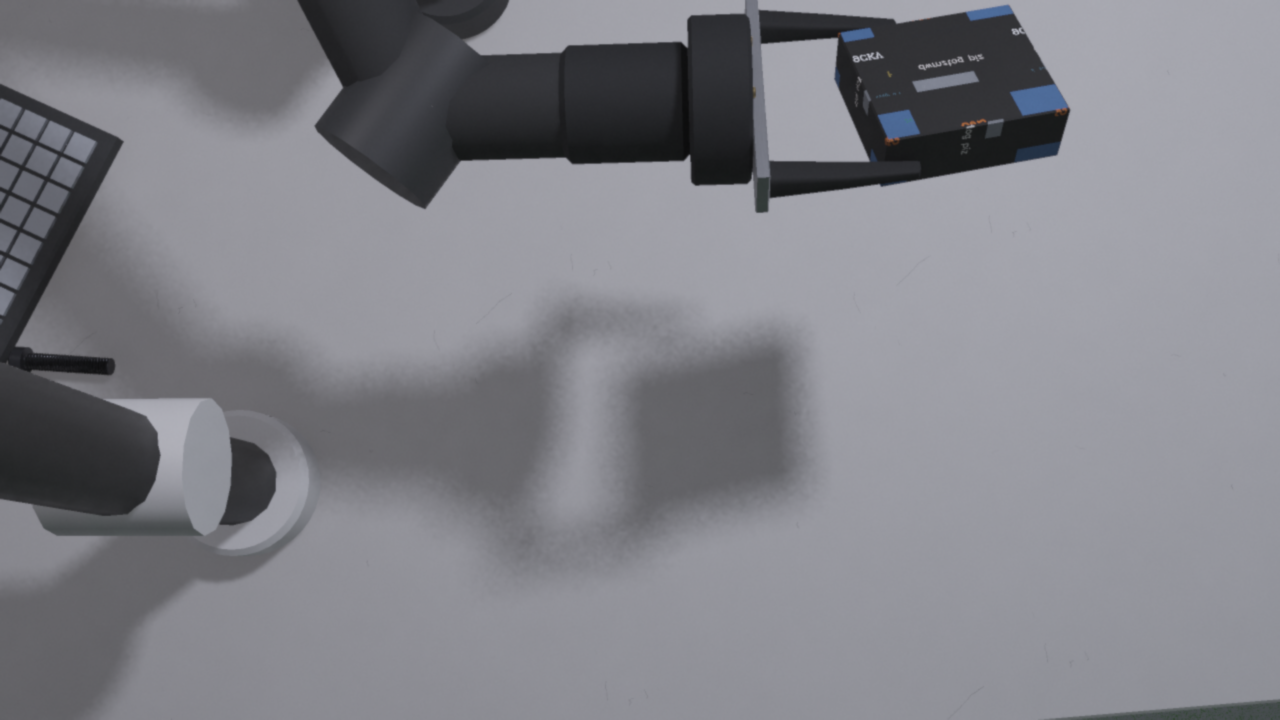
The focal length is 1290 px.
Which is the more faraway one, the bolt near 59,362 or the box near 950,92? Reply in plain English.
=> It's the bolt.
how far away is point 699,68 from the camera in this shot
[centimeters] Reply in plain English.
=> Somewhere near 55.4 centimeters.
For the log: distance between the box near 950,92 and the bolt near 59,362 (centimeters)? Reply in plain English.
=> 59.9 centimeters
How far back from the lens is point 5,380 (centimeters)? Reply in plain English.
=> Roughly 49.0 centimeters from the viewpoint.
depth of point 538,105
[centimeters] Reply in plain English.
=> Around 57.2 centimeters.
the depth at point 483,1 (centimeters)? Reply in plain English.
=> Its depth is about 85.2 centimeters.
